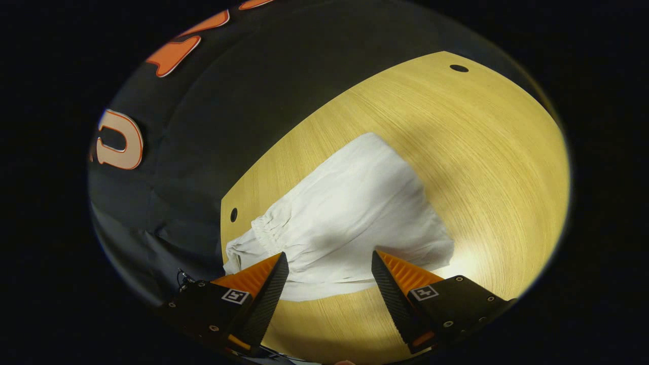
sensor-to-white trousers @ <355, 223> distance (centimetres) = 21.0
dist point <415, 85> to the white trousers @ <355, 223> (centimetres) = 36.9
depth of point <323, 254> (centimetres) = 22.1
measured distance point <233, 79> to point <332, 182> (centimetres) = 33.0
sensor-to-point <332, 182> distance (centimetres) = 25.7
